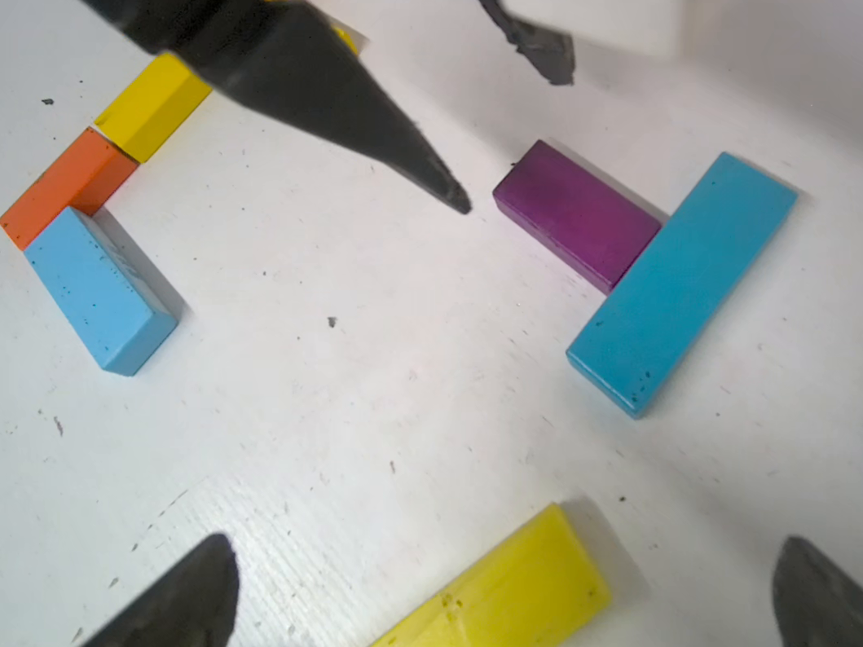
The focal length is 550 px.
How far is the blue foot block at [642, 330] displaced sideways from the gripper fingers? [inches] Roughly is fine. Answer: 2 inches to the right
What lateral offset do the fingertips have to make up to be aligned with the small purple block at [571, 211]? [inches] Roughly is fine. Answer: 1 inch to the right
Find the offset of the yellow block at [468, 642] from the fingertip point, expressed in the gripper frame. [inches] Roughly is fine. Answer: 0 inches to the left, 3 inches down, 1 inch forward
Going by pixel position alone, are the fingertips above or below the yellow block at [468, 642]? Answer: above
